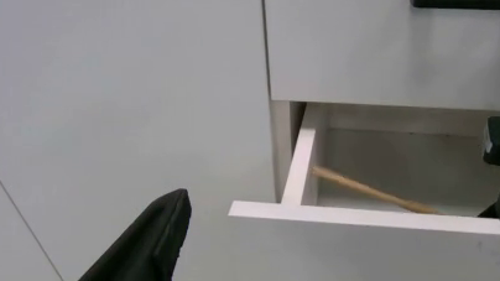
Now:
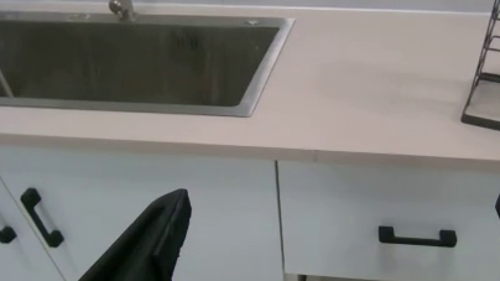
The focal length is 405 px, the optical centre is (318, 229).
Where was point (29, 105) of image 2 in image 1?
out of view
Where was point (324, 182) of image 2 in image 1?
out of view
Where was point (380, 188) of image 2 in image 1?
out of view
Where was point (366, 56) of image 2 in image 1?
out of view
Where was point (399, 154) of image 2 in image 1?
out of view
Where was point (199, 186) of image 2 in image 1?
out of view
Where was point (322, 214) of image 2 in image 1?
out of view
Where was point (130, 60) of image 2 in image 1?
out of view
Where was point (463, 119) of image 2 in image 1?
out of view
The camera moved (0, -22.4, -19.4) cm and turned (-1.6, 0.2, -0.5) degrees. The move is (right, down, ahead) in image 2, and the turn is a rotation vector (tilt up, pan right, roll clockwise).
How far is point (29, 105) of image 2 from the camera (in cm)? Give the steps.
Match in image 1: out of view, so can't triangulate
Estimated depth ≈ 53.7 cm
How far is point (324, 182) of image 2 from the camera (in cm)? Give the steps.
Match in image 1: out of view, so can't triangulate
Estimated depth ≈ 50.3 cm
